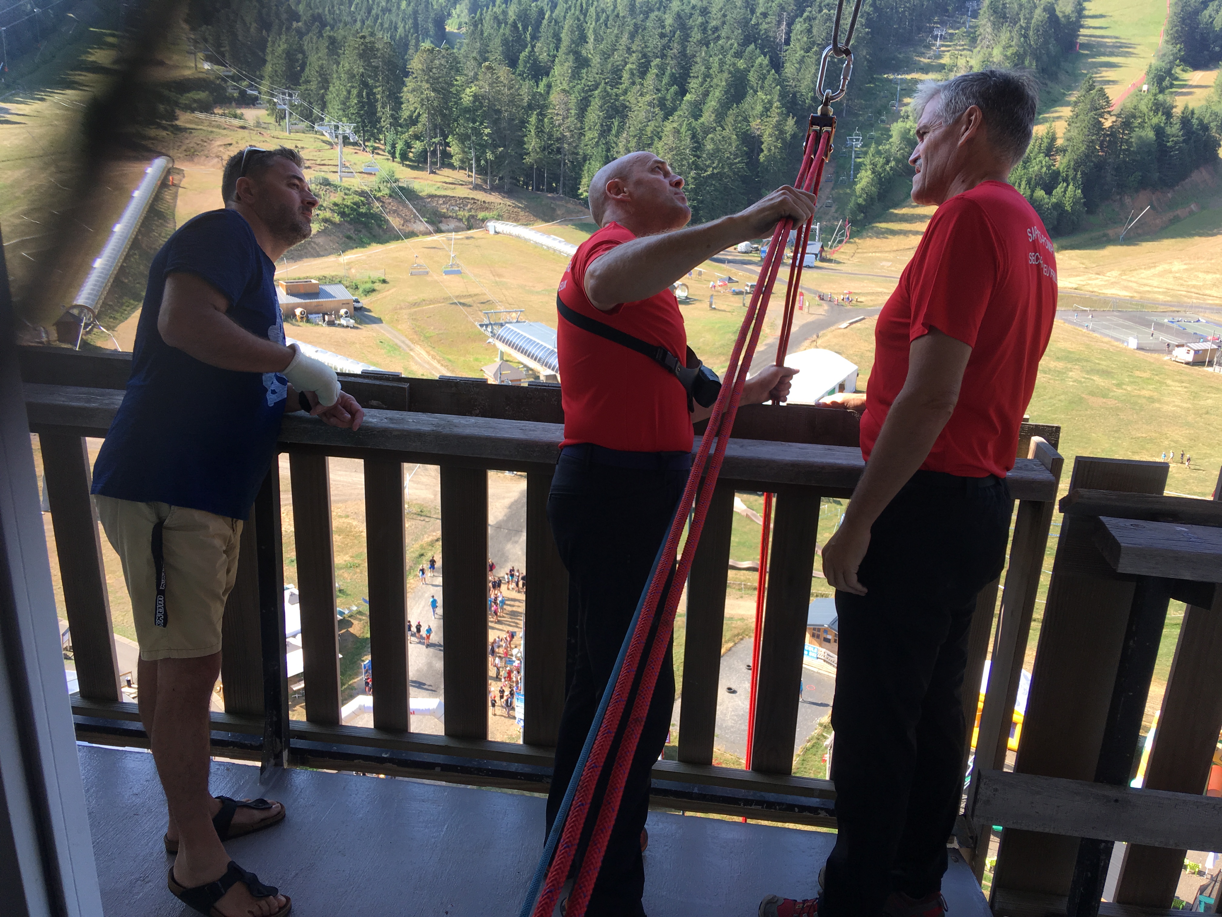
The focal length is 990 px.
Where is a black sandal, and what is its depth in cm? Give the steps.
Location: (229, 824)
Opposite edges: (164, 843), (282, 805)
Apparent size = sqrt((282 - 164)^2 + (843 - 805)^2) = 124 px
Real size: about 29.5 cm
Distance = focal length * real size / apparent size = 990 * 29.5 / 124 = 235.5 cm
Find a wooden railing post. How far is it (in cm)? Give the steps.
Location: (1070, 676)
Opposite edges: (1029, 889), (1113, 460)
Apparent size = sqrt((1113 - 1029)^2 + (889 - 460)^2) = 437 px
Real size: about 103.9 cm
Distance = focal length * real size / apparent size = 990 * 103.9 / 437 = 235.4 cm
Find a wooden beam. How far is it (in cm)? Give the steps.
Location: (502, 444)
Opposite edges: (32, 410), (1050, 487)
Apparent size = sqrt((1050 - 32)^2 + (487 - 410)^2) = 1021 px
Real size: about 237.0 cm
Distance = focal length * real size / apparent size = 990 * 237.0 / 1021 = 229.8 cm
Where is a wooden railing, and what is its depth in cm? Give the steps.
Location: (462, 457)
Opposite edges: (59, 560), (1026, 619)
Apparent size = sqrt((1026 - 59)^2 + (619 - 560)^2) = 969 px
Real size: about 245.8 cm
Distance = focal length * real size / apparent size = 990 * 245.8 / 969 = 251.1 cm
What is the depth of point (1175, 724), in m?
2.330
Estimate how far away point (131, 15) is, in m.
0.824
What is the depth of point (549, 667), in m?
2.523
